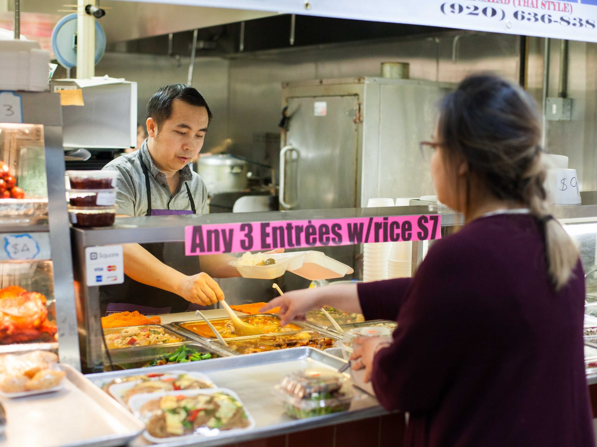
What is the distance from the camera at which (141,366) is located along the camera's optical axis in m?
2.29

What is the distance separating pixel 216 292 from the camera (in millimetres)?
2653

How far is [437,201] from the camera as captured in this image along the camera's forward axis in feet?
9.40

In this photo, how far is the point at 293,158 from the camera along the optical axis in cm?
617

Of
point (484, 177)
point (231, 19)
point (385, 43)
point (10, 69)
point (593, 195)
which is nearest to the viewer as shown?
point (484, 177)

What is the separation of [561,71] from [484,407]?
396cm

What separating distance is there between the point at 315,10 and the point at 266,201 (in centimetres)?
456

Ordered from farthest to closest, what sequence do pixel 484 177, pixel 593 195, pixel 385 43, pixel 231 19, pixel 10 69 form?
pixel 385 43, pixel 231 19, pixel 593 195, pixel 10 69, pixel 484 177

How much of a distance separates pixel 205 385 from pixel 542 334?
982 millimetres

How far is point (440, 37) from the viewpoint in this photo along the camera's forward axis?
585 centimetres

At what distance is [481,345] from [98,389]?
104 centimetres

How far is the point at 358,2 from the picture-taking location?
243cm

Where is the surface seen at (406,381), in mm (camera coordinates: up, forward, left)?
(-358, 1484, -244)

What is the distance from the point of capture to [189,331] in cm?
270

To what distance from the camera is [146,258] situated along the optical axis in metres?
2.85

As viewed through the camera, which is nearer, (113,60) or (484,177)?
(484,177)

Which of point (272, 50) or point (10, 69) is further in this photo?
point (272, 50)

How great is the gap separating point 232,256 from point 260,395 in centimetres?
157

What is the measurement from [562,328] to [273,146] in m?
6.36

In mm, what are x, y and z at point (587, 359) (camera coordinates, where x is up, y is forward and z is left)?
(-474, 2299, -1009)

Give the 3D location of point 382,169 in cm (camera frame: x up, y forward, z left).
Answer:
(46, 554, -71)

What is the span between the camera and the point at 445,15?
261cm

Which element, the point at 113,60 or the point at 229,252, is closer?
the point at 229,252
